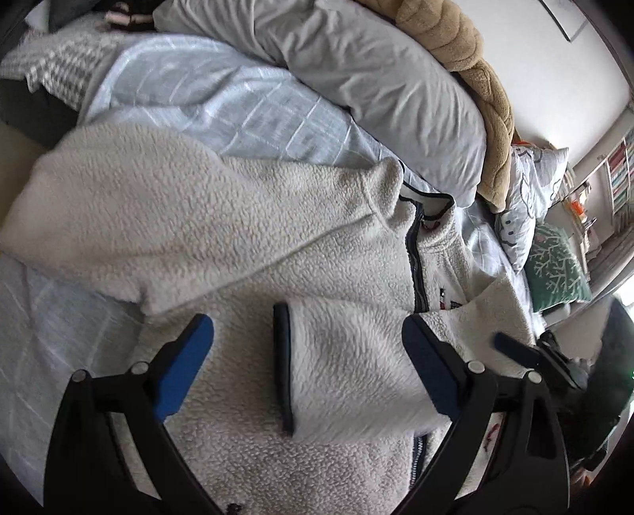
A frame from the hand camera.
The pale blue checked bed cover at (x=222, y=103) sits 11.1 inches from the camera.
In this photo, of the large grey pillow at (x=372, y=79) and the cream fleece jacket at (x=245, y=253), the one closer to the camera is the cream fleece jacket.
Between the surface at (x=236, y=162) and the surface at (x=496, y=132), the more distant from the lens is the surface at (x=496, y=132).
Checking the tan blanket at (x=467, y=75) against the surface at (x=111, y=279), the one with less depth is the surface at (x=111, y=279).
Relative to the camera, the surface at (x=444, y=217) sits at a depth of 13.6 inches.
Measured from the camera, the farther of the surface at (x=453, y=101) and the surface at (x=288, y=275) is the surface at (x=453, y=101).
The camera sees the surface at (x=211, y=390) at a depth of 5.5 inches.
